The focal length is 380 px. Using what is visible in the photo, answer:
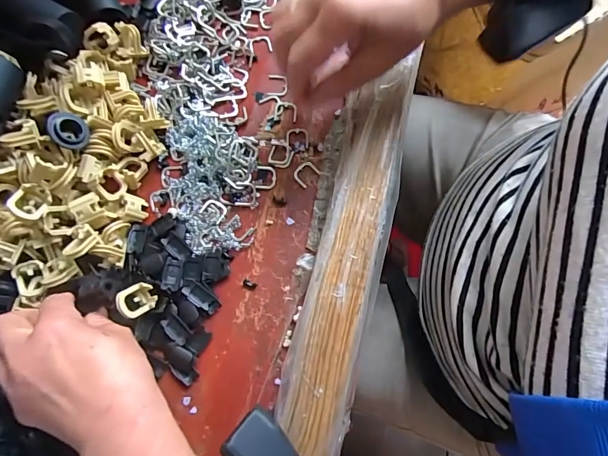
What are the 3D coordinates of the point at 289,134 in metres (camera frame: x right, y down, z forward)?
(-0.012, -0.078, 0.319)

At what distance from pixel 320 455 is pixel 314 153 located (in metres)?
0.222

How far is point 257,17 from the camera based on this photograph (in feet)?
1.117

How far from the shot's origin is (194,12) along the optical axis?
0.335 metres

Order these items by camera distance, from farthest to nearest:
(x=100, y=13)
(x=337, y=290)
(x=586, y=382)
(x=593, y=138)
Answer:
(x=100, y=13) → (x=337, y=290) → (x=593, y=138) → (x=586, y=382)

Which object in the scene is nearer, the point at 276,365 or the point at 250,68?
the point at 276,365

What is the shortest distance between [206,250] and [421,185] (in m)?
0.258

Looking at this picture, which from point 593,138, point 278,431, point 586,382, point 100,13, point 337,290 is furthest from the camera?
point 100,13

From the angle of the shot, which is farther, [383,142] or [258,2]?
[258,2]

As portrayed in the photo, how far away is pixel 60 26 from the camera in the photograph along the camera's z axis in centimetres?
25.9

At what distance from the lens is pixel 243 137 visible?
0.317 meters

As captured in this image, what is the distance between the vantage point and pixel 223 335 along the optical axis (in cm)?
29.0

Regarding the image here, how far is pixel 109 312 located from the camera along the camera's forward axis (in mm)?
288

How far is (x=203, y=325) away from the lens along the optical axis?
11.39 inches

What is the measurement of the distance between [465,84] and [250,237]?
349mm

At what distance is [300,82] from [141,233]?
0.169 m

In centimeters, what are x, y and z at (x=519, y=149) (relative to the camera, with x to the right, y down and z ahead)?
(17.2, -6.2, 30.6)

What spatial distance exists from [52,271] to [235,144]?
169mm

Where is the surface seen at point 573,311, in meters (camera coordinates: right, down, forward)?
(0.103, 0.032, 0.147)

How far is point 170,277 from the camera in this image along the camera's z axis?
0.287 m

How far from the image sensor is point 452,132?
0.407 metres

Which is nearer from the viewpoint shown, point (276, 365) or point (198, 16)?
point (276, 365)

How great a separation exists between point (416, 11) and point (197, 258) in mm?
223
